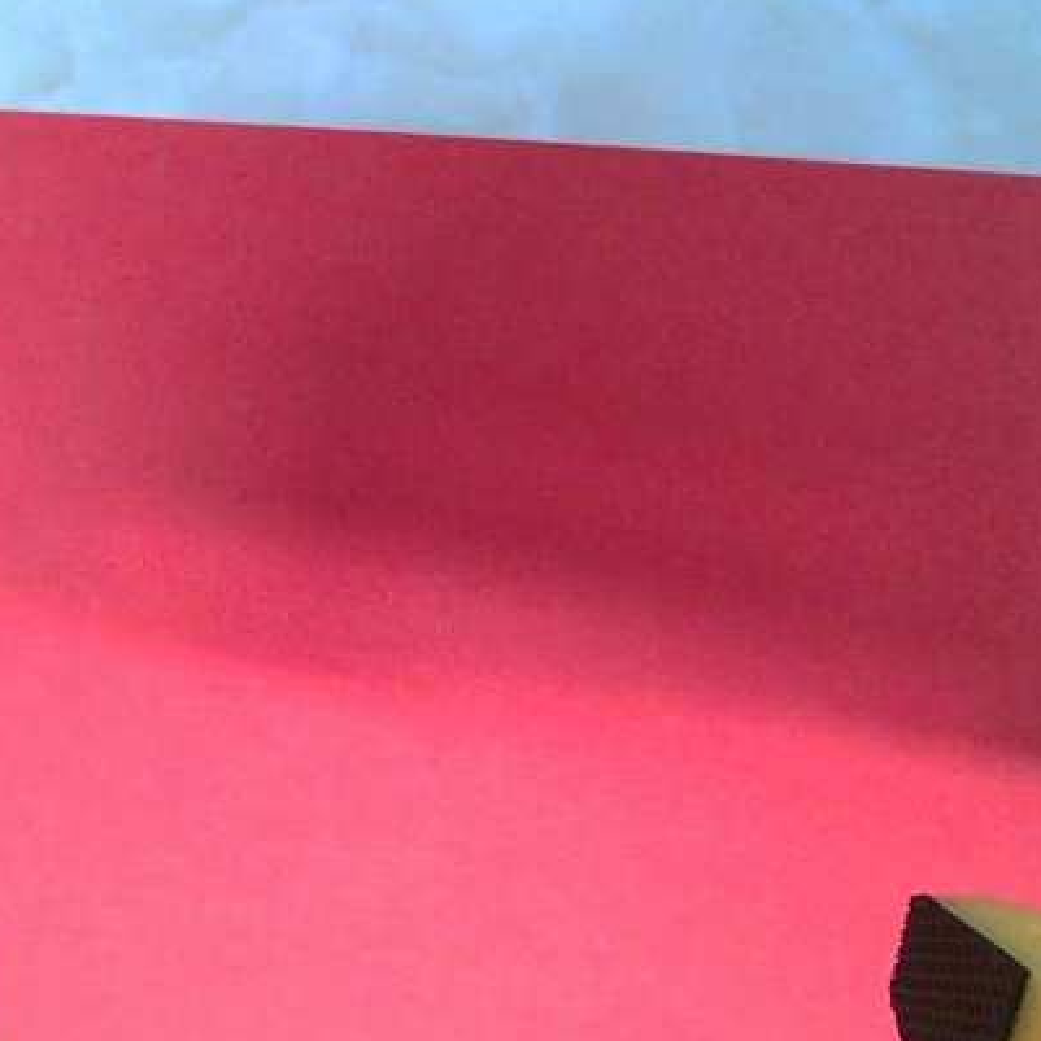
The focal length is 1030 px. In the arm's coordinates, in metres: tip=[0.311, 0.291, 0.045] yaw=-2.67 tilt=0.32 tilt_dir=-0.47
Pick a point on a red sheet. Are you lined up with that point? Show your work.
Red sheet: pixel (453, 603)
Where the gripper would land: (493, 787)
Error right in the image ≈ -0.006 m
Error up in the image ≈ 0.024 m
Image right, in the arm's axes = (cos(yaw), sin(yaw)) = (cos(-2.67), sin(-2.67)) = (-0.891, -0.454)
Image up, in the arm's axes = (-sin(yaw), cos(yaw)) = (0.454, -0.891)
Move = error right × image right + error up × image up = -0.006 × (-0.891, -0.454) + 0.024 × (0.454, -0.891) = (0.016, -0.019) m
Goal = tip + move = (0.311, 0.291) + (0.016, -0.019) = (0.327, 0.272) m
Distance to move = √(0.016² + (-0.019)²) = 0.025 m
Lined up (within 0.02 m)? 0.025 ≥ 0.02, so no
